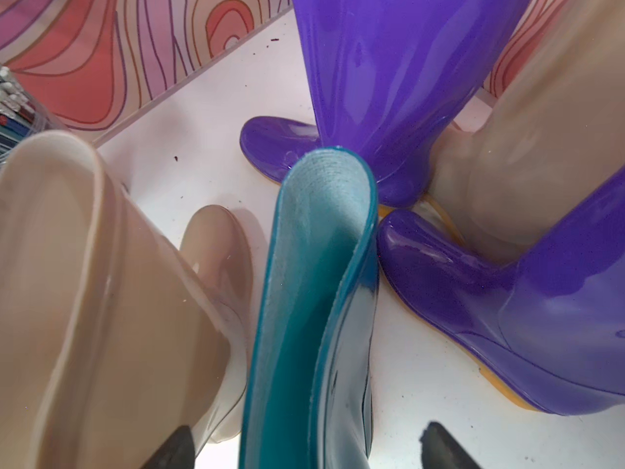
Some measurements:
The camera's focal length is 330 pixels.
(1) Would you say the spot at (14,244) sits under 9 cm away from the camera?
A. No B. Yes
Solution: A
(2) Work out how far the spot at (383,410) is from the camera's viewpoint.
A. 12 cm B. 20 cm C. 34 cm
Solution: C
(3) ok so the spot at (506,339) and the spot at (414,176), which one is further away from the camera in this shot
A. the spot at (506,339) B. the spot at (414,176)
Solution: B
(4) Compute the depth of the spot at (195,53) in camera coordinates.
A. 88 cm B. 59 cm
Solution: B
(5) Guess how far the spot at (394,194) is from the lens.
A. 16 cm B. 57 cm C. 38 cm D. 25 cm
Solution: C
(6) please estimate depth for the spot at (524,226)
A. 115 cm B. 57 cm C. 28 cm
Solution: C
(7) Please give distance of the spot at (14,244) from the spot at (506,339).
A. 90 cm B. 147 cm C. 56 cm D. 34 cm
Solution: D
